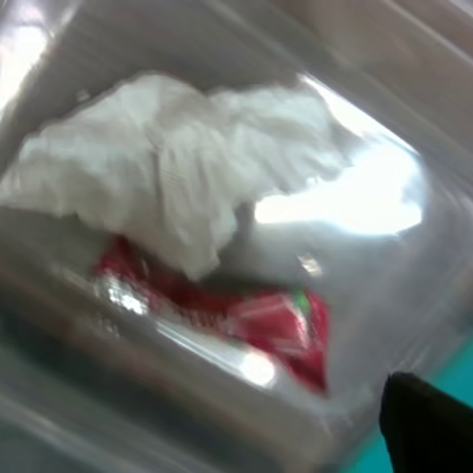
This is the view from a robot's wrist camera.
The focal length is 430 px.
Prompt: The red wrapper at [226, 313] remains still. In the picture, must the crumpled white napkin at [160, 166] travel down or up to get to it?
Response: down

Prompt: which way do i move the gripper sideways to get away from the red wrapper at [226, 313]?
Response: left

Prompt: In this image, should the gripper shift left or right to widen the gap between itself and the crumpled white napkin at [160, 166]?
Response: right

Prompt: Will moving the gripper forward by 200 millimeters overshoot the crumpled white napkin at [160, 166] at the fingertips?
Response: yep

